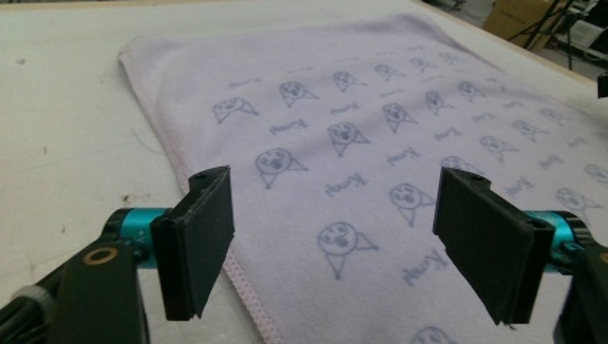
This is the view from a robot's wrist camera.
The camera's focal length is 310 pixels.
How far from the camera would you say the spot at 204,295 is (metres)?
0.075 metres

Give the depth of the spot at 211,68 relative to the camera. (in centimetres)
25.1 centimetres

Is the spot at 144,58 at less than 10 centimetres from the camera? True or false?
false

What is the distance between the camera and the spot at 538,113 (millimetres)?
295 millimetres

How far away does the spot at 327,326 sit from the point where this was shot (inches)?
4.9 inches

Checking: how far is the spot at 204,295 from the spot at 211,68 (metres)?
0.216 metres

